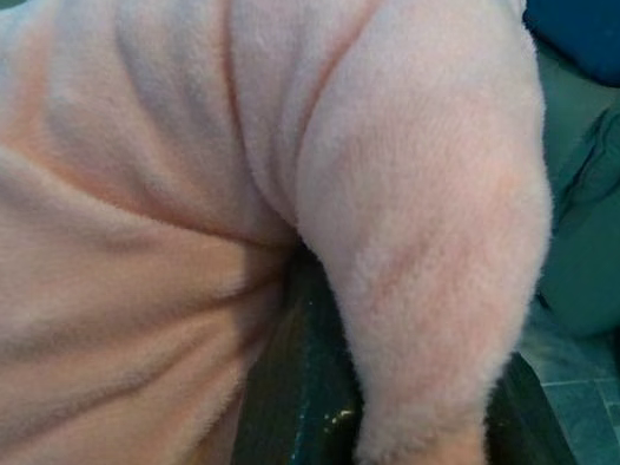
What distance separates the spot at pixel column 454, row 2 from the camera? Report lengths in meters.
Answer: 0.07 meters
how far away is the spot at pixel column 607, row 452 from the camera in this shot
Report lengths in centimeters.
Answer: 80 centimeters
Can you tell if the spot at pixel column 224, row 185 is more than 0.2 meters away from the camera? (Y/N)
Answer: N
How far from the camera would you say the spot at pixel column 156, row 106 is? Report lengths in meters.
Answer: 0.08 meters
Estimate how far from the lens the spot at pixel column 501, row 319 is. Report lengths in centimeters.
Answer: 5 centimeters
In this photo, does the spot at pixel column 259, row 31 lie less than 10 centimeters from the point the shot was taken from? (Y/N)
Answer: Y
